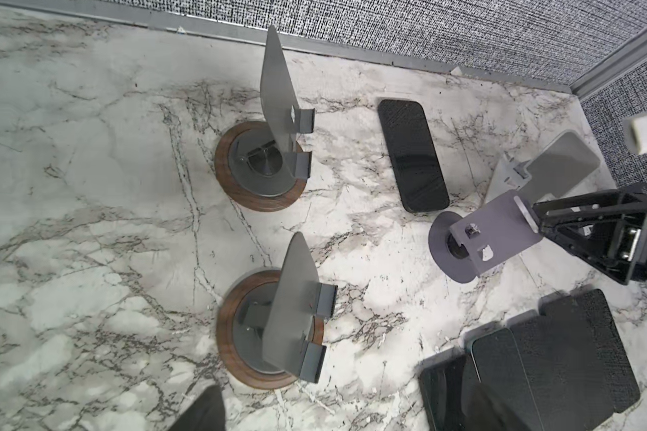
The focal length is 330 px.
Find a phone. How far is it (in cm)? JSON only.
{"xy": [416, 166], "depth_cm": 42.9}
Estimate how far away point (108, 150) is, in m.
0.288
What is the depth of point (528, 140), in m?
0.570
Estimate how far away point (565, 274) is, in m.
0.498
